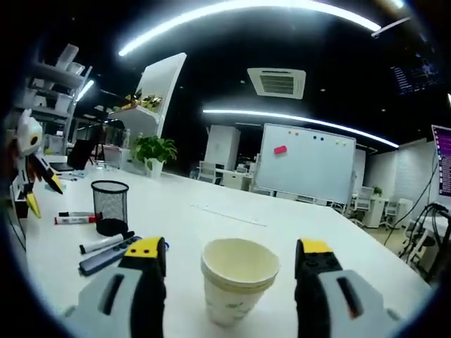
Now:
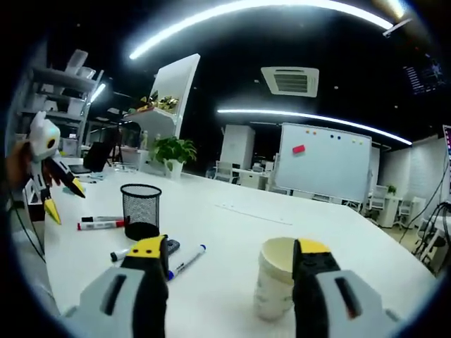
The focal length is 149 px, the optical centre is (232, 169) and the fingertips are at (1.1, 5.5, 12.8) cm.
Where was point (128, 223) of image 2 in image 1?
[100, 219]
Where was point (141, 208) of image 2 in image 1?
[110, 204]
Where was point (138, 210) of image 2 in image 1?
[107, 206]
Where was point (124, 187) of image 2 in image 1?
[95, 183]
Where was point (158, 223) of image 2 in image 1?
[126, 219]
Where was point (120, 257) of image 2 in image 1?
[90, 250]
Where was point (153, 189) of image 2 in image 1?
[122, 186]
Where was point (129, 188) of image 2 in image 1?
[99, 184]
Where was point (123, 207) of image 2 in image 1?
[94, 203]
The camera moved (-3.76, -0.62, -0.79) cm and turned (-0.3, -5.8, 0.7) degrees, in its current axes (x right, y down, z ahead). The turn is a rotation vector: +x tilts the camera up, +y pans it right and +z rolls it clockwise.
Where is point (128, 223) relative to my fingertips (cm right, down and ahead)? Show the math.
In image 1: (100, 219)
Lens distortion: too large to triangulate
Depth by eye ≈ 21.7 cm
Right of the camera ≈ -19.6 cm
Down from the camera ≈ 10.2 cm
Offset = (right, down, depth) - fingertips = (-19.6, 10.2, 21.7) - (1.1, 5.5, 12.8) = (-20.7, 4.7, 8.9) cm
Would closing now pinch that exact spot? no
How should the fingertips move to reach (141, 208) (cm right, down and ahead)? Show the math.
In image 1: (110, 204)
Lens distortion: too large to triangulate
Depth by eye ≈ 22.2 cm
Right of the camera ≈ -16.2 cm
Down from the camera ≈ 7.0 cm
Offset = (right, down, depth) - fingertips = (-16.2, 7.0, 22.2) - (1.1, 5.5, 12.8) = (-17.3, 1.5, 9.4) cm
Would closing now pinch that exact spot? no
